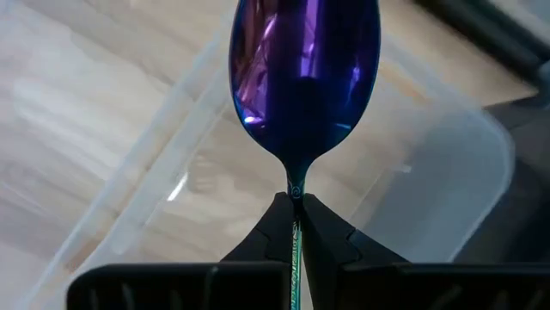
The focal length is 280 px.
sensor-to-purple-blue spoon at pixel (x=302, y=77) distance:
8.0 cm
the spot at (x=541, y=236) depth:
21.8 cm
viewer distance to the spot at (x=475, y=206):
20.9 cm
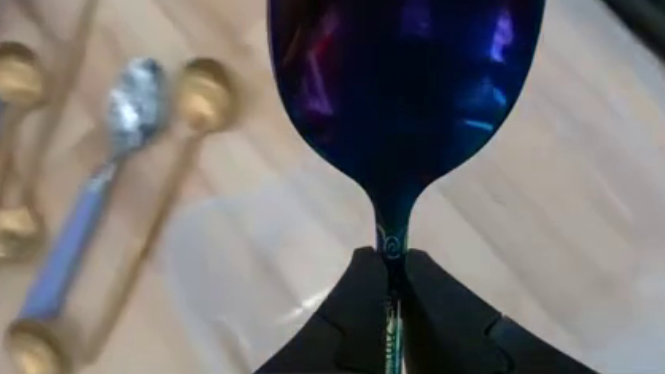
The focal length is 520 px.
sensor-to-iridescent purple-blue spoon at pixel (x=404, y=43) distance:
8.2 cm
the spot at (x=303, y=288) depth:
26.7 cm
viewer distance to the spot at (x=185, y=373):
27.2 cm
